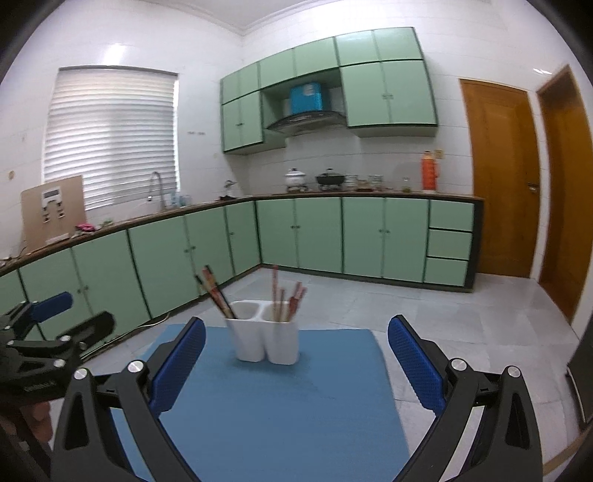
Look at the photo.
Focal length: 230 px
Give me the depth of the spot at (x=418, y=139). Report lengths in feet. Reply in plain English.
Roughly 5.9 feet from the viewpoint.

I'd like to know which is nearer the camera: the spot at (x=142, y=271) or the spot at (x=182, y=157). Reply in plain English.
The spot at (x=142, y=271).

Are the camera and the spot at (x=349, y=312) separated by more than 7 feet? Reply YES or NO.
NO

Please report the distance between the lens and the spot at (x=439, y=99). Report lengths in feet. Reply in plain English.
Roughly 5.0 feet.

